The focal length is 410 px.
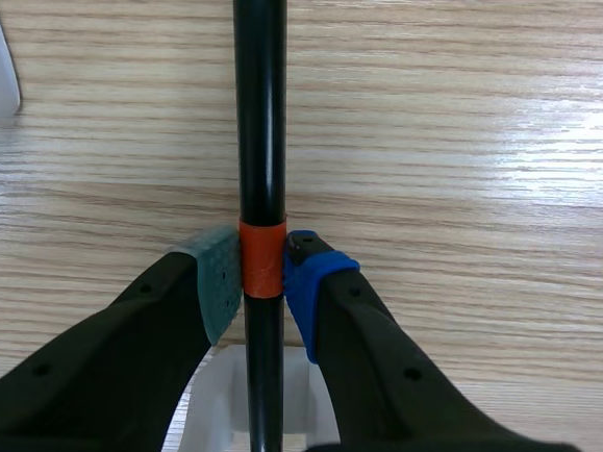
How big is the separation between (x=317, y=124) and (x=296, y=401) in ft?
0.321

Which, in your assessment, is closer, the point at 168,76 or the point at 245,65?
the point at 245,65

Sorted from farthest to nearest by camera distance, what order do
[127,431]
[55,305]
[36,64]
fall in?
1. [55,305]
2. [36,64]
3. [127,431]

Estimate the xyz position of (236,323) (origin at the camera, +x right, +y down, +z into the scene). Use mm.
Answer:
(-25, 38, 160)

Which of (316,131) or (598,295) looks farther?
(598,295)

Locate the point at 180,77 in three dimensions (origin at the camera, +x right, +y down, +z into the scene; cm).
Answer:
(-3.4, -4.2, 11.5)

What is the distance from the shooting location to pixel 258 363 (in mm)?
122

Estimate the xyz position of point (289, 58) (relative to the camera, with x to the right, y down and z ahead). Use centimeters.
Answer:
(-0.3, -4.6, 11.3)

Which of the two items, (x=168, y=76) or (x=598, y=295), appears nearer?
(x=168, y=76)

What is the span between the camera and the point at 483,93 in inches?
4.60

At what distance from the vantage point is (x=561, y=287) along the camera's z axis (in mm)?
151

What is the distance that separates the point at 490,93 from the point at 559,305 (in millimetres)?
91

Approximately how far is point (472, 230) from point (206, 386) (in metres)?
0.112

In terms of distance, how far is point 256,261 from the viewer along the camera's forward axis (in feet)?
0.363

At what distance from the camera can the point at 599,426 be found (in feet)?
0.629

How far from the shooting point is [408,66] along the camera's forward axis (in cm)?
11.3

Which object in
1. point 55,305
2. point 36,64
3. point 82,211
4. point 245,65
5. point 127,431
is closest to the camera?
point 127,431

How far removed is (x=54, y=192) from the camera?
13.3 cm

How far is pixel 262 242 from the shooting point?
0.109 metres

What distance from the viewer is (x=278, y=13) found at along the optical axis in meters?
0.089

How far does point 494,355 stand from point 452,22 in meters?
0.131

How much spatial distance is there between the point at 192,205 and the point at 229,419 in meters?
0.083
